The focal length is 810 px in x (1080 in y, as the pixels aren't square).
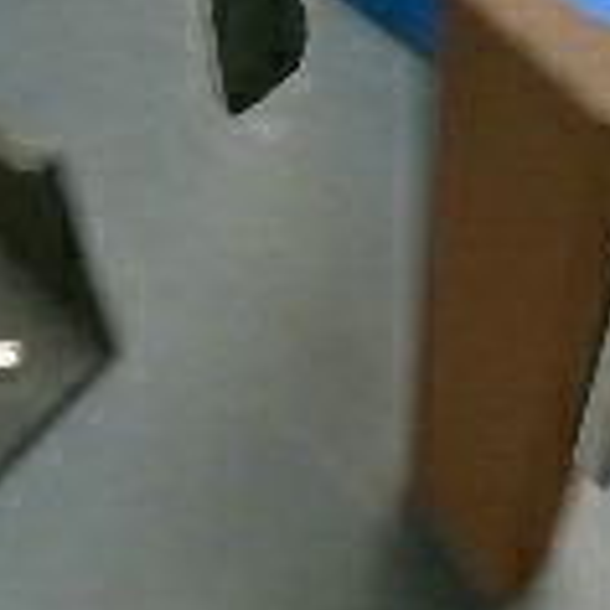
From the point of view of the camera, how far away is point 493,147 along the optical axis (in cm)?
16.6

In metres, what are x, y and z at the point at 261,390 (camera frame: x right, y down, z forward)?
(-0.015, 0.023, 0.293)

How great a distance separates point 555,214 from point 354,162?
0.192m

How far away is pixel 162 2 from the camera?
1.330 ft

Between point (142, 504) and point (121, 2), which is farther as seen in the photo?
point (121, 2)

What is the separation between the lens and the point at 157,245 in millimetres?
330

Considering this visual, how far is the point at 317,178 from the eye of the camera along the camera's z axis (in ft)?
1.126

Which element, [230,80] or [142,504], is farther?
[142,504]

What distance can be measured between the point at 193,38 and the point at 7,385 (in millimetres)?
160

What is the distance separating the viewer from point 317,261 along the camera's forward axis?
321mm

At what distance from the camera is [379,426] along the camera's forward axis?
283 mm

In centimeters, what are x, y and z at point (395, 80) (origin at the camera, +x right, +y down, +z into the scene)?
(4.2, -7.6, 37.0)

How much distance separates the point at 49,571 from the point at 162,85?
180mm

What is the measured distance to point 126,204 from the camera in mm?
342

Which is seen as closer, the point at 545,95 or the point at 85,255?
the point at 545,95

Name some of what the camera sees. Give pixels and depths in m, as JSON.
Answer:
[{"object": "block", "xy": [509, 281], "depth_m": 0.178}]

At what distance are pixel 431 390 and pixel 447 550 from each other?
0.054 m

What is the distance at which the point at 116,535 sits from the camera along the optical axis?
0.269 meters
